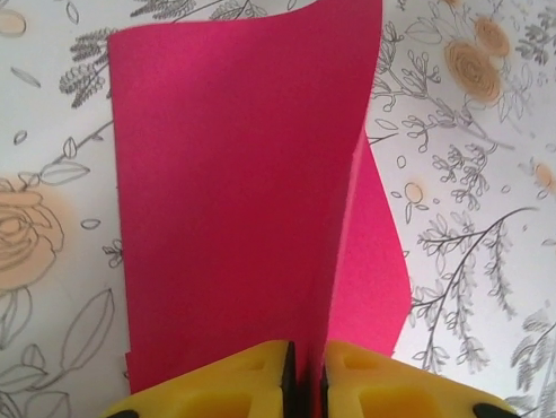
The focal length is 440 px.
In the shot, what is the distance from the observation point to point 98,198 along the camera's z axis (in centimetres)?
12.3

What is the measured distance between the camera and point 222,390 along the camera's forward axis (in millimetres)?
71

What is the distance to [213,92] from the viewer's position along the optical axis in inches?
5.73

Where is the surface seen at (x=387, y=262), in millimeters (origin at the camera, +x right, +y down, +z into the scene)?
(39, 19, 155)

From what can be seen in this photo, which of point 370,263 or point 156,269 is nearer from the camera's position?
point 156,269

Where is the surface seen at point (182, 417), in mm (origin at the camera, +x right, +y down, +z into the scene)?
(-15, 32, 69)

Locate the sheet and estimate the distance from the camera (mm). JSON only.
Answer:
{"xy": [227, 175], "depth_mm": 137}

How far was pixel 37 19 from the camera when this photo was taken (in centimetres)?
13.4

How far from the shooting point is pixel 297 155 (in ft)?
0.470

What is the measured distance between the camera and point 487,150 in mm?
206

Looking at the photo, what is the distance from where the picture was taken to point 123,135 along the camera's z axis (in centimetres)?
13.1

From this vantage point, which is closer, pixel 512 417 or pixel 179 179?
pixel 512 417

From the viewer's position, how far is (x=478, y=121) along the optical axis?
21.1cm

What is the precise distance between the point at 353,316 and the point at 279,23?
0.368ft

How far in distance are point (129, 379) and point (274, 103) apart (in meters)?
0.094

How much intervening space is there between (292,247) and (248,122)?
0.045 m

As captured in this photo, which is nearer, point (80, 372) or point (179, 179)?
point (80, 372)

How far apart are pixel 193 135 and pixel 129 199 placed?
0.029m

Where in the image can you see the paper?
(307,368)
